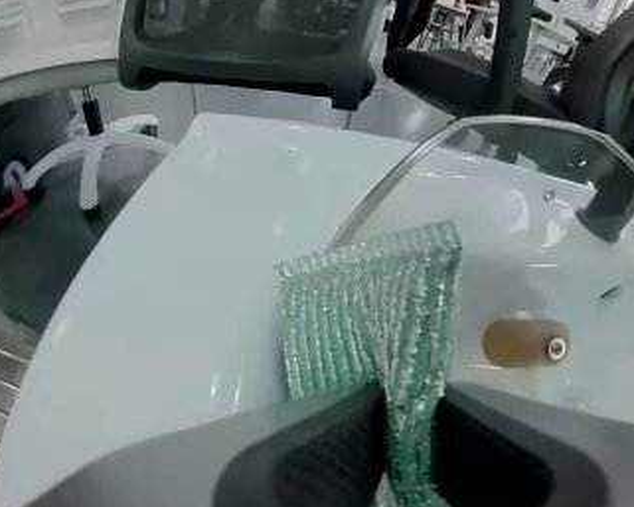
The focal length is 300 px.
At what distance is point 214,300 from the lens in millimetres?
135

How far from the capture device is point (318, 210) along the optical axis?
173 mm

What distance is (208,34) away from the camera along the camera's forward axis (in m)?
0.44

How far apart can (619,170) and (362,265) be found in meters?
0.24

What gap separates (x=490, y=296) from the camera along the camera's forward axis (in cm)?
17.8

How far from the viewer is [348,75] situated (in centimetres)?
46.3

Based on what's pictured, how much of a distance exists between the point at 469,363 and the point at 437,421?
126mm

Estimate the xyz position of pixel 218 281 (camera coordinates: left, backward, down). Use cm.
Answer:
(4.6, -14.2, 1.3)

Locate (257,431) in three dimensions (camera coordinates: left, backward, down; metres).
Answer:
(0.017, -0.074, 0.046)

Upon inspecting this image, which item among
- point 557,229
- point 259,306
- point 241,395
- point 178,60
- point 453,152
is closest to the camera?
point 241,395

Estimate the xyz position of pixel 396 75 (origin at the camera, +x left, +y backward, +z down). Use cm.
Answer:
(-15.3, -55.7, -38.3)

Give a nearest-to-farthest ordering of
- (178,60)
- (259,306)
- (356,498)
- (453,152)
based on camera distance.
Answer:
(356,498), (259,306), (453,152), (178,60)

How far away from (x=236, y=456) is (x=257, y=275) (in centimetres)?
9.0

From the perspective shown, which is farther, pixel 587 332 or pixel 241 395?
pixel 587 332

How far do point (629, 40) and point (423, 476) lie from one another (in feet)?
2.38

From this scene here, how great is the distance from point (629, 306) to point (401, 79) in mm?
584

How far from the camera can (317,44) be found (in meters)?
0.44

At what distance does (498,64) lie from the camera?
38.6 centimetres

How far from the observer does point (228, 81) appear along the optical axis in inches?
19.13

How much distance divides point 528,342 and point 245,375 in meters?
0.17

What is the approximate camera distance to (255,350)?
0.404 feet

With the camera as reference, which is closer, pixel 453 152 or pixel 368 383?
pixel 368 383

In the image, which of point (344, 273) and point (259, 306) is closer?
point (344, 273)
